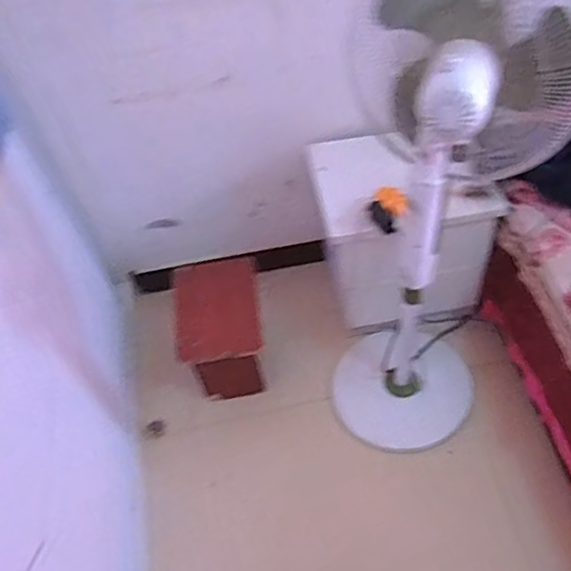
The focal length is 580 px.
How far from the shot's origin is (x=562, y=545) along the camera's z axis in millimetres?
1374

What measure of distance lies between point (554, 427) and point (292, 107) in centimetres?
120.9

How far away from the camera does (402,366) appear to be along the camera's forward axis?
166.3cm

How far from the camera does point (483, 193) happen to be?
1.520 m

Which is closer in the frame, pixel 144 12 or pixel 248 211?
pixel 144 12

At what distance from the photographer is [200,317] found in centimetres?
166.5

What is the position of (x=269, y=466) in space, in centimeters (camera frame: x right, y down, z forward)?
(-4.8, 56.4, 177.0)

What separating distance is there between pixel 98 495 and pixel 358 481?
78.4 centimetres

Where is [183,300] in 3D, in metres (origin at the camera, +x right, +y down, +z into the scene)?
(-0.270, 0.052, 1.670)

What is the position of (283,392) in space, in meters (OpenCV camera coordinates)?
(-0.002, 0.335, 1.793)

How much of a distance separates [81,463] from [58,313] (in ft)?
1.082

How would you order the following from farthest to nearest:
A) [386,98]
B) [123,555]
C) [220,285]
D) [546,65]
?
[220,285]
[123,555]
[386,98]
[546,65]

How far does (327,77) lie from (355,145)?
0.230 metres

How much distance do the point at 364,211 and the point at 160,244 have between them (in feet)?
2.492

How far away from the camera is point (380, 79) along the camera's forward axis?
3.800ft

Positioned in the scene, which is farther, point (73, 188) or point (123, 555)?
point (73, 188)

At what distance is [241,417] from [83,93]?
0.958 metres

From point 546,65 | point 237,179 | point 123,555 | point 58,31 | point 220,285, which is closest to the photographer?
point 546,65

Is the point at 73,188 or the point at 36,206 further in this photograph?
the point at 73,188

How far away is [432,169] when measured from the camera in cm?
110.8

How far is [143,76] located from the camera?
172.8cm

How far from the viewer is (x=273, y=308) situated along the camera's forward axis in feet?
5.904

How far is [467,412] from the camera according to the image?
1.671m
